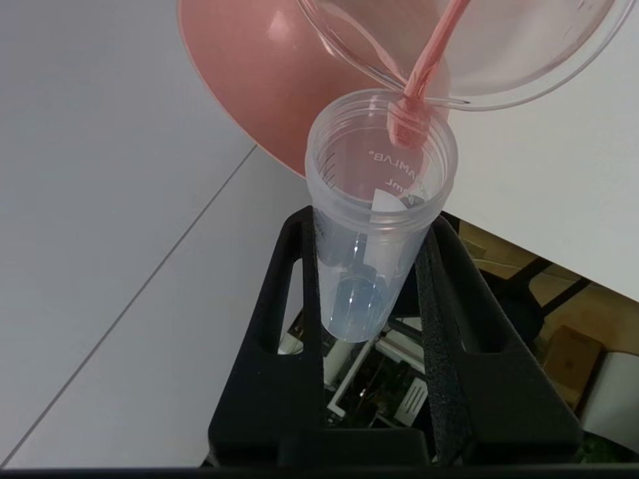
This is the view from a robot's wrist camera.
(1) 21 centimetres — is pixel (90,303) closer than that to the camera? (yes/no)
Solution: no
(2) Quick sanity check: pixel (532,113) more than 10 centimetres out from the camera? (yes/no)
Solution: yes
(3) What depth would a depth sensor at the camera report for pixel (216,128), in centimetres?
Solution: 38.5
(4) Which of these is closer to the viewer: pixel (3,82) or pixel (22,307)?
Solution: pixel (3,82)
